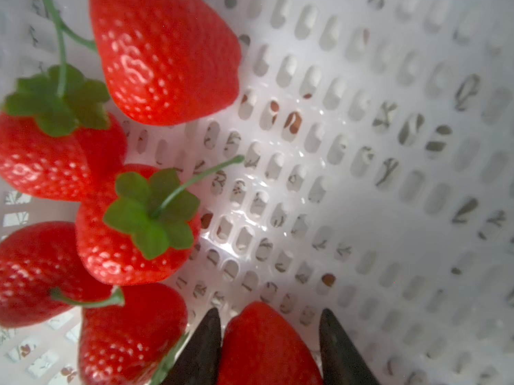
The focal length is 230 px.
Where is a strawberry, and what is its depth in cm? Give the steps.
Location: (169, 53)
Opposite edges: (100, 57), (240, 57)
Size in pixels = 240 - 100 = 140 px
Physical size ~ 4.0 cm
Depth = focal length * physical size / size in pixels = 230 * 4.0 / 140 = 6.6 cm
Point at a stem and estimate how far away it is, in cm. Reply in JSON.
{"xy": [238, 158], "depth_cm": 9.5}
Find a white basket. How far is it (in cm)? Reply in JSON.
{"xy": [425, 216], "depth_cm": 8.4}
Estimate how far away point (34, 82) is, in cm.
7.6
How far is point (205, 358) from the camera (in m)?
0.068
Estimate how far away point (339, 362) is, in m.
0.070
